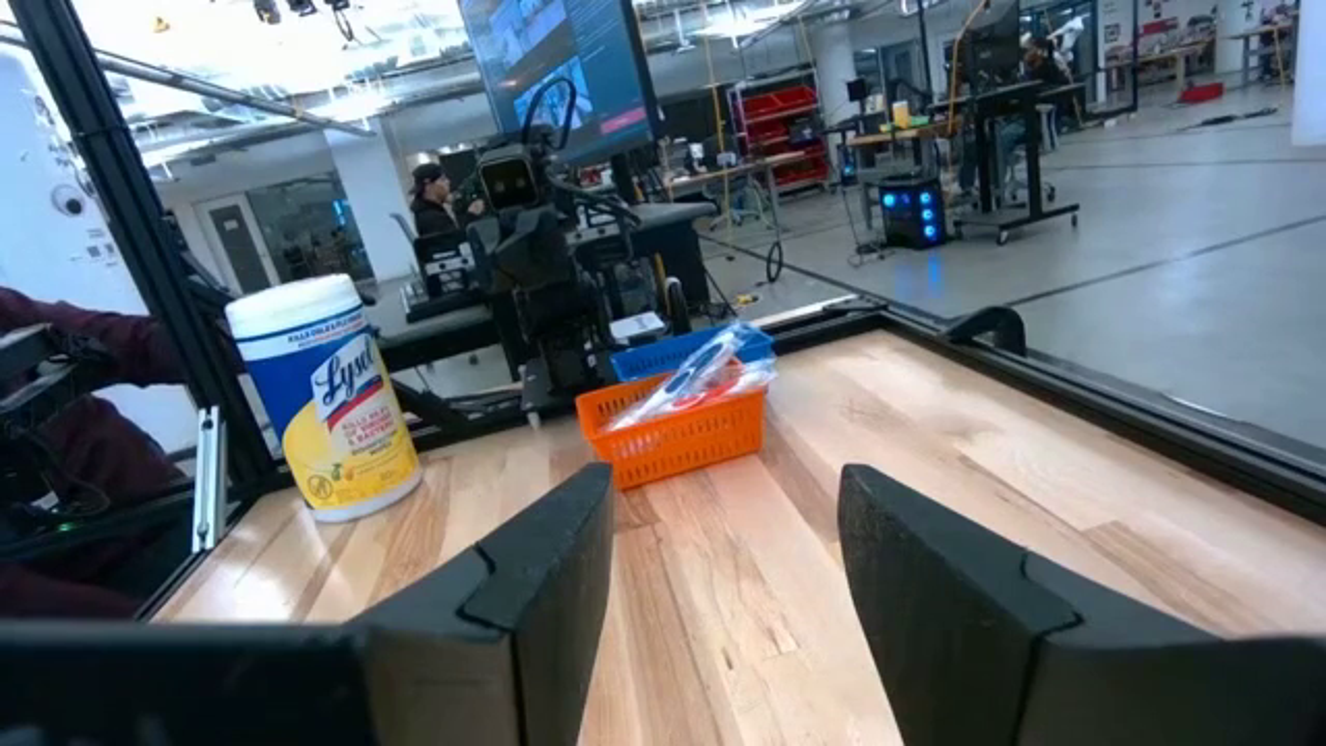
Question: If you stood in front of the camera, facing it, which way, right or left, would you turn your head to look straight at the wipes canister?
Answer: right

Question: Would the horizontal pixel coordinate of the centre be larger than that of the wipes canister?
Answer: yes

